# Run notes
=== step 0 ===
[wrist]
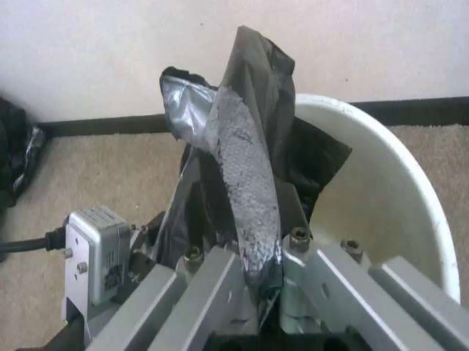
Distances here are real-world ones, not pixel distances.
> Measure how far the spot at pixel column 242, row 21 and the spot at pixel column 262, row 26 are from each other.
Measured point to point, the spot at pixel column 242, row 21 and the spot at pixel column 262, row 26 are 34 mm apart.
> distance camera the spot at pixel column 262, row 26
From where the picture was taken, the spot at pixel column 262, row 26 is about 405 mm away.
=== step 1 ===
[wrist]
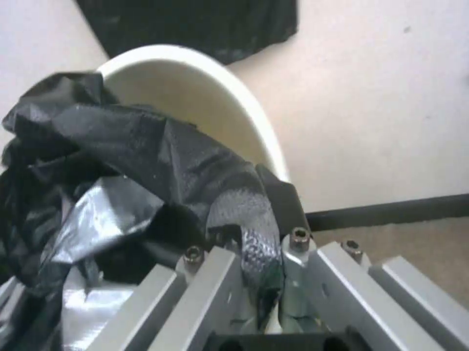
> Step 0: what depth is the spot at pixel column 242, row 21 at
The scene depth at the spot at pixel column 242, row 21 is 402 mm.
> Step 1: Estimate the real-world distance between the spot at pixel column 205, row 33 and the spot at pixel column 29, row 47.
The distance from the spot at pixel column 205, row 33 to the spot at pixel column 29, row 47 is 294 mm.
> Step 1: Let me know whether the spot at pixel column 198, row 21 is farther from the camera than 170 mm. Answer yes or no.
Yes
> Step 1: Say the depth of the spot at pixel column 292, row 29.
The spot at pixel column 292, row 29 appears at a camera distance of 356 mm.
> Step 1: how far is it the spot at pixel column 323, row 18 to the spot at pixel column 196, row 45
The vector from the spot at pixel column 323, row 18 to the spot at pixel column 196, row 45 has a length of 191 mm.
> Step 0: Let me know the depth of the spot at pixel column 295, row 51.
The scene depth at the spot at pixel column 295, row 51 is 434 mm.
